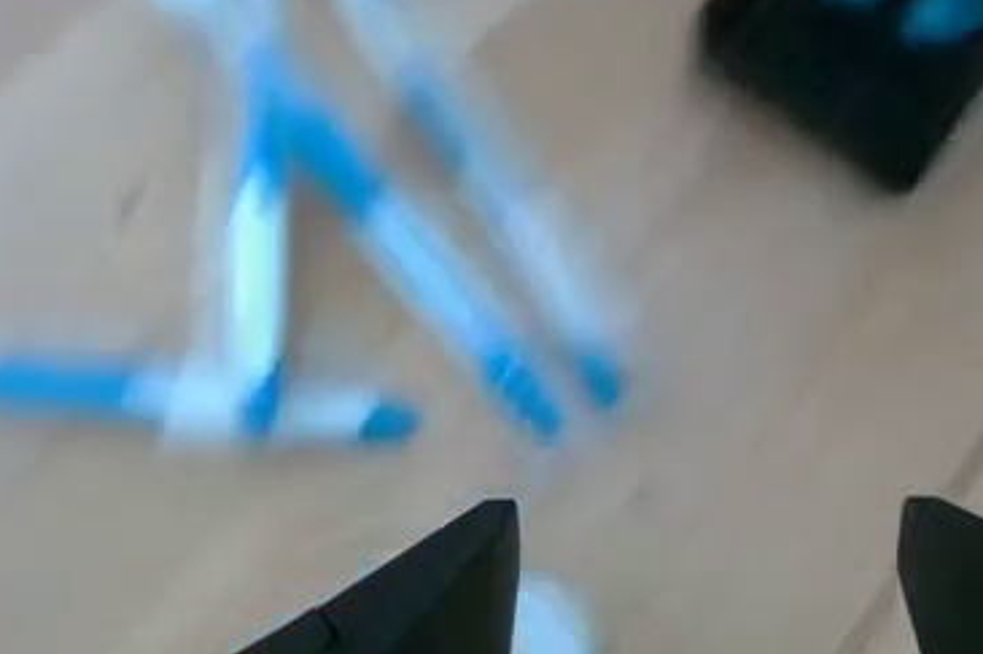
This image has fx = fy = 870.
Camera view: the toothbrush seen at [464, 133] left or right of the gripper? Left
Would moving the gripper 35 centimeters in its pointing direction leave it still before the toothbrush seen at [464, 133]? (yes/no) No
